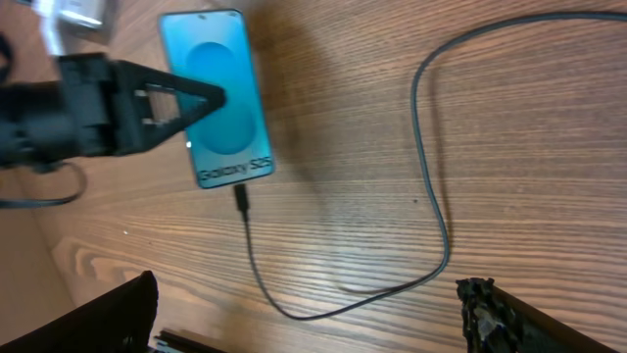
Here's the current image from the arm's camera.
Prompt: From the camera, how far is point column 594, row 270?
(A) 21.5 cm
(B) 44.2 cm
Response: A

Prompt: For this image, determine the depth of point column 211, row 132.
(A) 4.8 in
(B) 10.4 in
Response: B

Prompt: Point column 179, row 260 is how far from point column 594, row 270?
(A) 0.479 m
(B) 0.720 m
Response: A

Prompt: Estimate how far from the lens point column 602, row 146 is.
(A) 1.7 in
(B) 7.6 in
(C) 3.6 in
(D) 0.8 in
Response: B

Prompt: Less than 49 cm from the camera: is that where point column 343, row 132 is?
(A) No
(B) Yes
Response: B

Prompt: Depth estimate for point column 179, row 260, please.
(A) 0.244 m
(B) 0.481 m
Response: B

